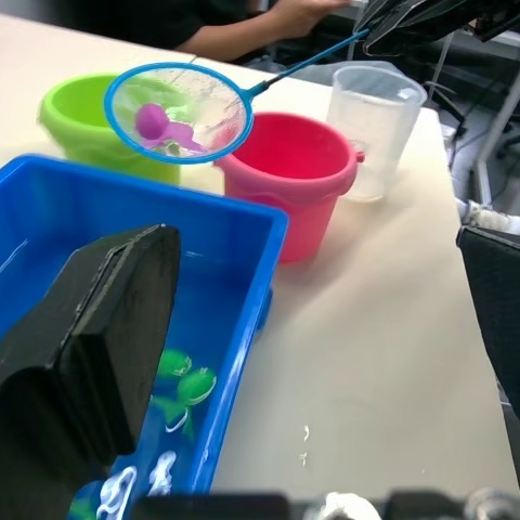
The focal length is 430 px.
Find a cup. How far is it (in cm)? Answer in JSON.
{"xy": [376, 103], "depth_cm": 37.1}
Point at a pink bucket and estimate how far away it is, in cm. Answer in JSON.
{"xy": [294, 165], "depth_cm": 38.4}
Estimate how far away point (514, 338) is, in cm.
7.6
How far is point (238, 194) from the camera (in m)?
0.301
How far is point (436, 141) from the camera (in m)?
0.584
